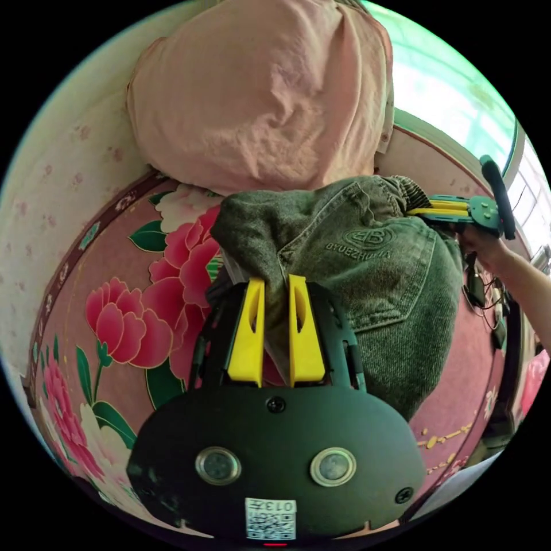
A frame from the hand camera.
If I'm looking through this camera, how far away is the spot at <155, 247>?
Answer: 11.3 inches
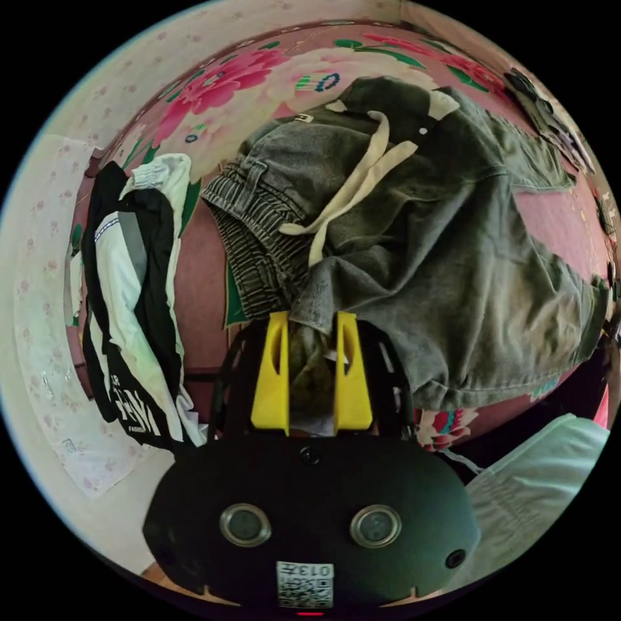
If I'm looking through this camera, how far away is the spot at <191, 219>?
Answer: 9.2 inches
